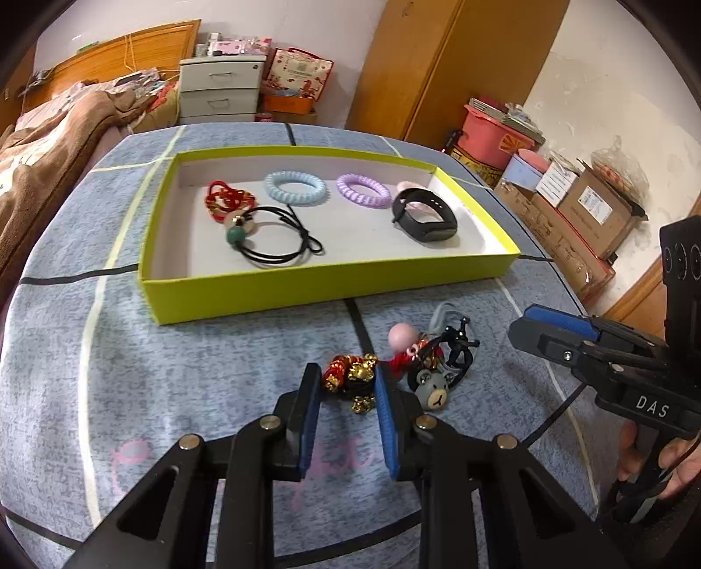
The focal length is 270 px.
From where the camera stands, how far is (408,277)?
0.532ft

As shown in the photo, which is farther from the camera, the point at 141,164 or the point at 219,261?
the point at 141,164

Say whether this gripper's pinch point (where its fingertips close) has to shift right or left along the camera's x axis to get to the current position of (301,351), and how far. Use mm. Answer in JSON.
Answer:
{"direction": "left", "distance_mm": 22}

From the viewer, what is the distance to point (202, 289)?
4.23 inches

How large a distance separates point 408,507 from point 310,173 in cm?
26.3

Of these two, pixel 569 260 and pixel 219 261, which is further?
pixel 569 260

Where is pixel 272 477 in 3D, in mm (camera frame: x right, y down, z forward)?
(-21, 51, 64)

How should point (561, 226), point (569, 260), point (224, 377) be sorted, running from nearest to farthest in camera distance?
point (224, 377), point (569, 260), point (561, 226)

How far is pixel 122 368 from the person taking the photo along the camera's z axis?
0.10m

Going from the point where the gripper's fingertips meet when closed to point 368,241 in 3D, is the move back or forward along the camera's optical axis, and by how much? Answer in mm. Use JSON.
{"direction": "forward", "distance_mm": 66}

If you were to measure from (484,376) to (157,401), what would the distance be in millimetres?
186

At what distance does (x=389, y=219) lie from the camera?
0.22m

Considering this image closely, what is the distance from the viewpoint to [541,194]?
0.75m

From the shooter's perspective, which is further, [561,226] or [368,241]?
[561,226]

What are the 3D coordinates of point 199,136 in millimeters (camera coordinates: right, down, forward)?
(-187, -211, 257)

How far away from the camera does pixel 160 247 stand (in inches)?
4.99

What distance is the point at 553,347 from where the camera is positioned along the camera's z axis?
10.9 cm

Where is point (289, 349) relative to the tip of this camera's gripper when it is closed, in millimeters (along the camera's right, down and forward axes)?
(-28, -11, 1)

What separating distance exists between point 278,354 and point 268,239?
3.26 inches

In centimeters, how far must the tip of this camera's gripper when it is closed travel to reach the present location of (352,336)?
2.3

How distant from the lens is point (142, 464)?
7.5 cm

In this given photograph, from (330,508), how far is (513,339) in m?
0.13

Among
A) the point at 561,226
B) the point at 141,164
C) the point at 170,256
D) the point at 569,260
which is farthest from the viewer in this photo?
the point at 561,226

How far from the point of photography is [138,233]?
5.72 inches

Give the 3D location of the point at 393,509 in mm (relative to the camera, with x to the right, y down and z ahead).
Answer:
(21, 91, 91)

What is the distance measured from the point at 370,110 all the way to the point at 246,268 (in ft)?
4.78

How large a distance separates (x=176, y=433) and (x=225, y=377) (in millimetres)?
37
